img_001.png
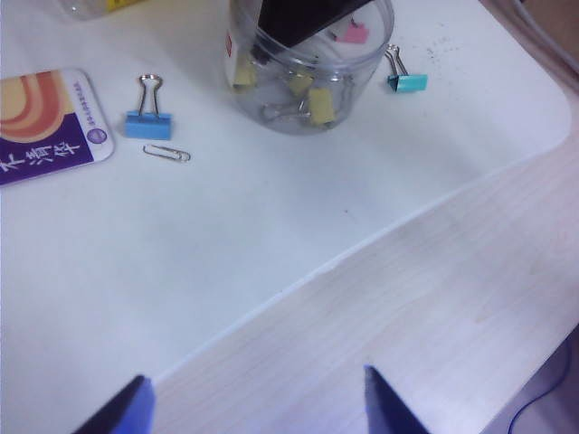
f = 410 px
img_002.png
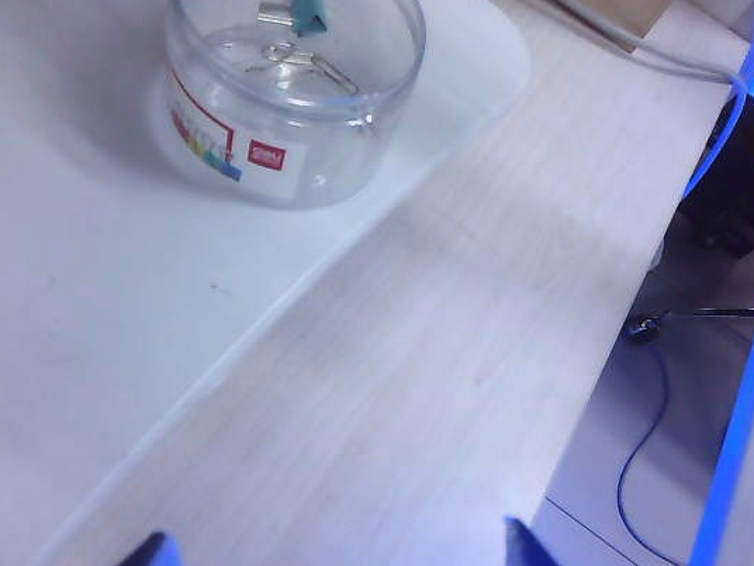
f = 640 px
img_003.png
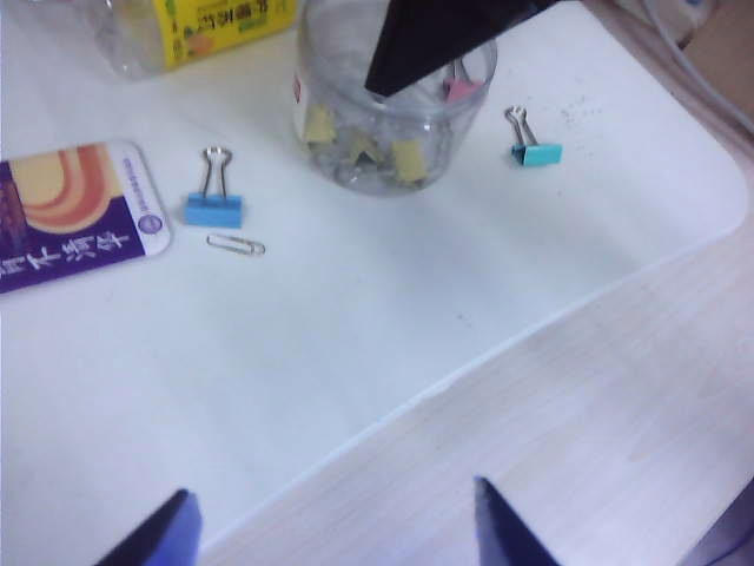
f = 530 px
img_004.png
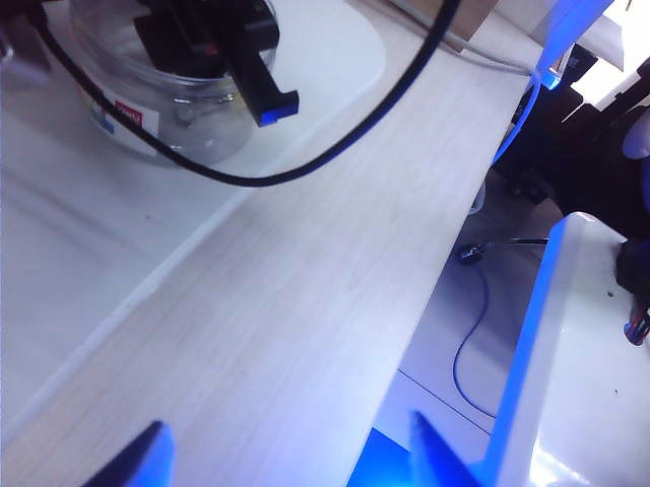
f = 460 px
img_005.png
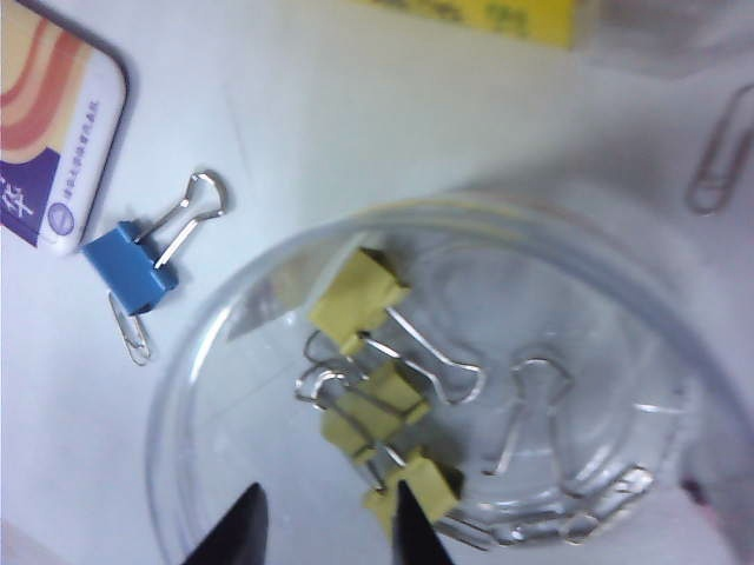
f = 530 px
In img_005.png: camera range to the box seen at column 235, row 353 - 16.7 cm
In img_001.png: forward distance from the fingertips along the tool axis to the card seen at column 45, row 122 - 17.0 cm
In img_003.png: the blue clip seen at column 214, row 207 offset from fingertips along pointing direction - 18.3 cm
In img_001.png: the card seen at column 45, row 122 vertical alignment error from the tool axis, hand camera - up 1.2 cm
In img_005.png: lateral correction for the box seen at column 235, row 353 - left
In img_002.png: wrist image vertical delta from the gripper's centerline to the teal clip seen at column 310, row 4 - up 4.7 cm
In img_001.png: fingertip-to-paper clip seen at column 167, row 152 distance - 19.1 cm
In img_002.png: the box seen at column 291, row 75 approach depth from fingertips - 25.8 cm
